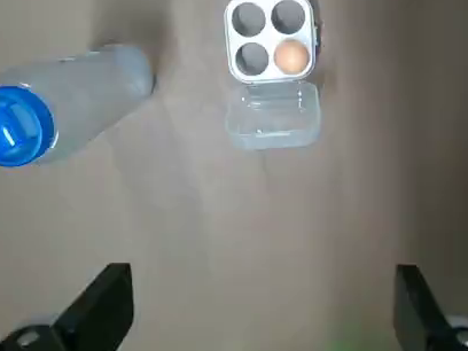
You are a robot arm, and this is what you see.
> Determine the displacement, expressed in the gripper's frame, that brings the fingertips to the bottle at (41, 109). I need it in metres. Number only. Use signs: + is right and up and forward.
[-0.189, 0.040, 0.194]
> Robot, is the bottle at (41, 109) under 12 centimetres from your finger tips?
No
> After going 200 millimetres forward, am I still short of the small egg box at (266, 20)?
Yes
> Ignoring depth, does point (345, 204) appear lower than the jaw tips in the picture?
No
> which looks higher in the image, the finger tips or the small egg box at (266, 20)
The small egg box at (266, 20)
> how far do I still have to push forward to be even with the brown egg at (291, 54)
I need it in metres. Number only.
0.368
